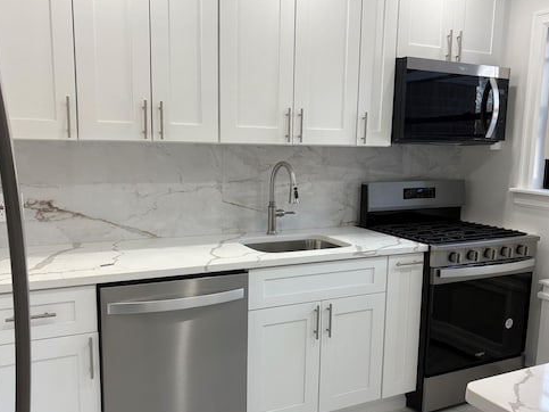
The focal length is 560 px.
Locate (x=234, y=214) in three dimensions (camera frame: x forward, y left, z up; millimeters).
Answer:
(2966, 211, -46)

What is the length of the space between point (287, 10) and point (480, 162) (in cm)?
171

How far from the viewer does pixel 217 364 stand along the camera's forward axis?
2346 millimetres

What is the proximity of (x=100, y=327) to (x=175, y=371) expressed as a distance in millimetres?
366

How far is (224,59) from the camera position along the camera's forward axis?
98.2 inches

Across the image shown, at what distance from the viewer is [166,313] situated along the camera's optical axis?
2.20 meters

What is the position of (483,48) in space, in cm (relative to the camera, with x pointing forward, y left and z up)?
(324, -121, 91)

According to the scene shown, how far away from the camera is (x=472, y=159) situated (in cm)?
363

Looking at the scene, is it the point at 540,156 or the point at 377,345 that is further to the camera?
the point at 540,156

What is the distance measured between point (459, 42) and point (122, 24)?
1.86 m

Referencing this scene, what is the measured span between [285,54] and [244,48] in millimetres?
208

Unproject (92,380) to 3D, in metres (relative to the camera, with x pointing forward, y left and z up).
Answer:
(2.11, 0.69, -0.67)

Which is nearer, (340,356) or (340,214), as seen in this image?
(340,356)

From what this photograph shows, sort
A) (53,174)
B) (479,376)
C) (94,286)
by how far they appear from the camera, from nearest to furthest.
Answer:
(94,286) < (53,174) < (479,376)

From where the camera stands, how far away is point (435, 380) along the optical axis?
2.92m

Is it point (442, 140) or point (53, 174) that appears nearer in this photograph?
point (53, 174)

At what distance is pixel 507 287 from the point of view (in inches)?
120

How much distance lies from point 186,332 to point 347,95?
1.41 metres

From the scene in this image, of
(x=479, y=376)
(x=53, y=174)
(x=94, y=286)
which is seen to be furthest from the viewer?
(x=479, y=376)

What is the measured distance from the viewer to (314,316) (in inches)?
101

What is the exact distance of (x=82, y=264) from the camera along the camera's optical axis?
2.21 metres

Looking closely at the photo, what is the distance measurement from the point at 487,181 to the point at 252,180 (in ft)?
5.13

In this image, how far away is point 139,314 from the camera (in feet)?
7.05
